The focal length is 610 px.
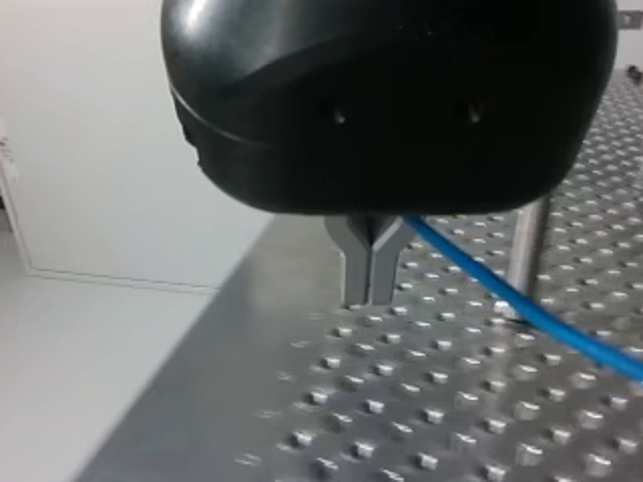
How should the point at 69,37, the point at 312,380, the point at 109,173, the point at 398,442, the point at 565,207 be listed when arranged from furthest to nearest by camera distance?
1. the point at 109,173
2. the point at 69,37
3. the point at 565,207
4. the point at 312,380
5. the point at 398,442

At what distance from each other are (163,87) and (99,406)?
2.147ft

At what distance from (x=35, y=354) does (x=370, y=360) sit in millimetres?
1274

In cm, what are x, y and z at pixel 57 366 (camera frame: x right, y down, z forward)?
(-55.5, 26.4, 128.0)

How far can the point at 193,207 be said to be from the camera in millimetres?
1403

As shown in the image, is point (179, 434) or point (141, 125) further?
point (141, 125)

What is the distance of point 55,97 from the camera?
1.360 metres

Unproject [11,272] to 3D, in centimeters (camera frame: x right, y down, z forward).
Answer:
(-82.8, 8.3, 163.4)

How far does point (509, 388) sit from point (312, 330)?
0.079m

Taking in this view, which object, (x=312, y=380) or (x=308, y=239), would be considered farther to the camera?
(x=308, y=239)

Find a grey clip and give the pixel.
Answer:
[368, 264]

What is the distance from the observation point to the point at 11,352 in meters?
1.328

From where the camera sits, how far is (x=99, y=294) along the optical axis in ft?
4.992

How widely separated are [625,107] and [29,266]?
59.73 inches

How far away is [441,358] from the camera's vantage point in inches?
9.08

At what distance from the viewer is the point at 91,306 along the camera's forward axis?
1.479m

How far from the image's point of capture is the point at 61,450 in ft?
3.500

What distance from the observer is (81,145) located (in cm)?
140.1
